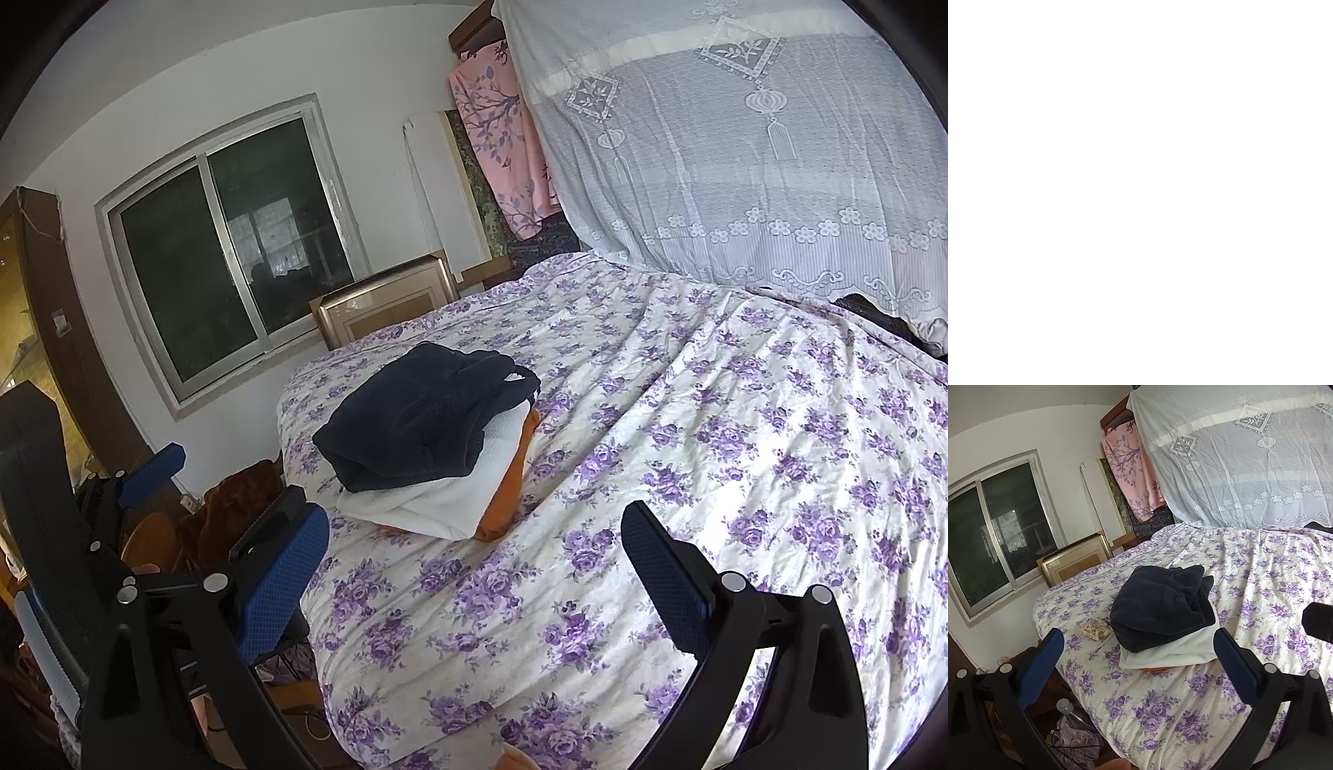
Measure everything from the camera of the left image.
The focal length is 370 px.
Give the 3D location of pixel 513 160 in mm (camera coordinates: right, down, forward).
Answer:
(160, -1041, 1318)

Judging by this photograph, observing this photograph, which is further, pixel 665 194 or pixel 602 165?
pixel 602 165

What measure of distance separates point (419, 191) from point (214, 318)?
1.17 meters

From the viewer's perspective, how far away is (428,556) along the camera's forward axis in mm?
332

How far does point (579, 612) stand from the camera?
246 millimetres

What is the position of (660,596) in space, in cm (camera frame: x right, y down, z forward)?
(4.9, 5.2, 7.9)

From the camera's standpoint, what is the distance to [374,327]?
164.8 cm

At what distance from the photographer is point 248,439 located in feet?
5.12

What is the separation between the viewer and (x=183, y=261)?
1.22 m

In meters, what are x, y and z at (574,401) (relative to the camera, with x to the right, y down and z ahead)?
(0.139, -0.003, 0.506)

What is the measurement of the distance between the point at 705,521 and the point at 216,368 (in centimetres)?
193.8

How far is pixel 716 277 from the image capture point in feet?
2.43

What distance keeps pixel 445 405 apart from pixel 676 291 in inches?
26.01

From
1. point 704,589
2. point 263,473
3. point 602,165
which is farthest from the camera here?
point 602,165

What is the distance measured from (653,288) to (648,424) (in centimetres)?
51.2

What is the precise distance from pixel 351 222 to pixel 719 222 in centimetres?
149.7

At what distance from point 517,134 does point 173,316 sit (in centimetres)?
178.6

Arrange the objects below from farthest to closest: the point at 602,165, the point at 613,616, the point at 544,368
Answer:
the point at 602,165 → the point at 544,368 → the point at 613,616

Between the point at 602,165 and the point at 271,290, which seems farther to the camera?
the point at 271,290

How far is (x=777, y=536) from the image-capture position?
234 mm

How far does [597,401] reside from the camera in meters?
0.48

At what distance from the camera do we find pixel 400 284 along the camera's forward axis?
1616 mm

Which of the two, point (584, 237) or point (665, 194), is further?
point (584, 237)
